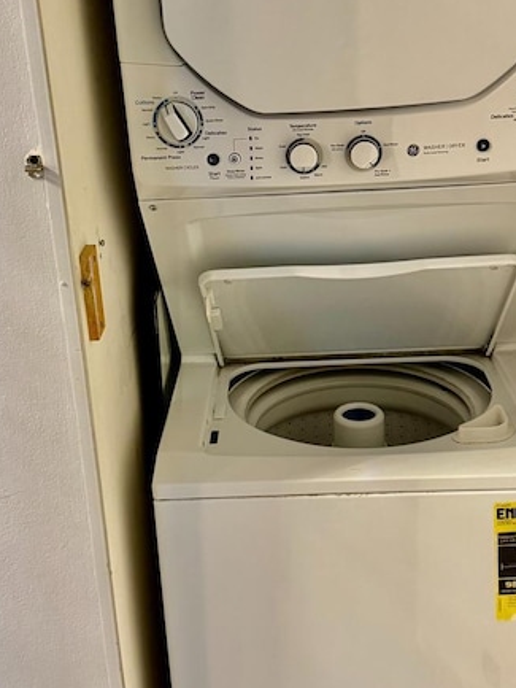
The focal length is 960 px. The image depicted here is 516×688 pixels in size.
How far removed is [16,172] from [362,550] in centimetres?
64

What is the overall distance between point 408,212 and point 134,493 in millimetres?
544

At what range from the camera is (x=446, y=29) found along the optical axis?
3.78 ft

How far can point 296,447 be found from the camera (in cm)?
130

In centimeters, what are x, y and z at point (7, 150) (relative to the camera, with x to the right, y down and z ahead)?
(-26, -20, 100)

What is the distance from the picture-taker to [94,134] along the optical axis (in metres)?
1.19

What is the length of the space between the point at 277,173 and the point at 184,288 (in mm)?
249

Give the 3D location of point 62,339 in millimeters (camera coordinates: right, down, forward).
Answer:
(-219, -6, 1081)

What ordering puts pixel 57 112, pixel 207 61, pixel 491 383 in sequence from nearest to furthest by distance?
pixel 57 112 < pixel 207 61 < pixel 491 383

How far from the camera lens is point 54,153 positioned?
999mm

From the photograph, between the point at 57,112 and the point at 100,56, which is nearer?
the point at 57,112

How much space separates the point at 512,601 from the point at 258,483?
371mm

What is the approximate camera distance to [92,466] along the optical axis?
1.14 metres

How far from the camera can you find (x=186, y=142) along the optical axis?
1.23 meters

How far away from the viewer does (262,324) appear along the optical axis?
145cm

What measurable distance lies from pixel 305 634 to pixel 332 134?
0.66 m

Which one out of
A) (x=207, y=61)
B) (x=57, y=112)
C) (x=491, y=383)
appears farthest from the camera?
(x=491, y=383)

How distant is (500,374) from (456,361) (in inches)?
3.1

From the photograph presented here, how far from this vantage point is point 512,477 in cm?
120

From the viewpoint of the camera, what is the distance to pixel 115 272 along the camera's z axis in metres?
1.29

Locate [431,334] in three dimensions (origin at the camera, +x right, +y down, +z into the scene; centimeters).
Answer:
(27, -2, 148)

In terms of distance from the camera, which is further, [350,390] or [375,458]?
[350,390]

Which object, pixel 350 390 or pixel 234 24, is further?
pixel 350 390
